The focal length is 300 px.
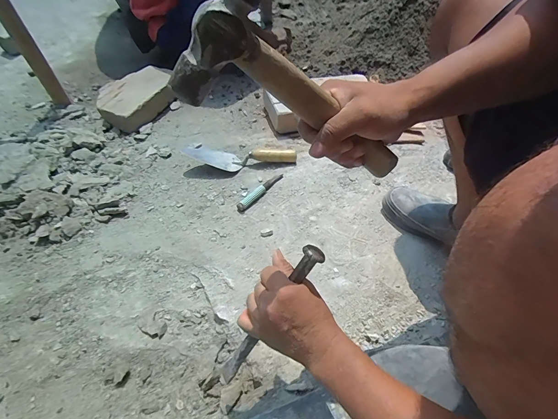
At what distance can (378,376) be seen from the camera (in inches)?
11.32

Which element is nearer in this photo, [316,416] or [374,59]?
[316,416]

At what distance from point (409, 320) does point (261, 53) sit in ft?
1.633

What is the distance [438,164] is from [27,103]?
139.7cm

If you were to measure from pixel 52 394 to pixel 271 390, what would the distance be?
1.159 feet

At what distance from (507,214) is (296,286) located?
0.777 ft

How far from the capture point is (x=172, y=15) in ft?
3.453

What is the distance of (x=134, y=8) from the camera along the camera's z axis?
1137mm

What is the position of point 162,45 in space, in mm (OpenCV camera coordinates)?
(-461, -648, 1206)

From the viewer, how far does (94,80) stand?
1.256 meters

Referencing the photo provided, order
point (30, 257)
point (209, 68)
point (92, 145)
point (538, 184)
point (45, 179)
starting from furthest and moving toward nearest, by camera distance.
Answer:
point (92, 145)
point (45, 179)
point (30, 257)
point (209, 68)
point (538, 184)

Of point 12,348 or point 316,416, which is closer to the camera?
point 316,416

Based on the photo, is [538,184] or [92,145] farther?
[92,145]

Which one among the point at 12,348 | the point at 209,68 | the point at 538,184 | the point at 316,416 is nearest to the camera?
the point at 538,184

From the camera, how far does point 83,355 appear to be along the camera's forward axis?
51.6 centimetres

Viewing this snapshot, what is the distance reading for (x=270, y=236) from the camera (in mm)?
678

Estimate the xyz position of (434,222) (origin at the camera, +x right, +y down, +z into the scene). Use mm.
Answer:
(312, 25, 612)

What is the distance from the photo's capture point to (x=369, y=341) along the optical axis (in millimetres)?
509

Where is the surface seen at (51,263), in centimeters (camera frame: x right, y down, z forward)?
(-45.9, 10.9, 61.6)

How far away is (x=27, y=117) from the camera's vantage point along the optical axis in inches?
41.34

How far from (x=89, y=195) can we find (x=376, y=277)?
70.1 centimetres

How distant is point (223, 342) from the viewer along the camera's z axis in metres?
0.516

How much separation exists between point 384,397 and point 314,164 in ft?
2.101
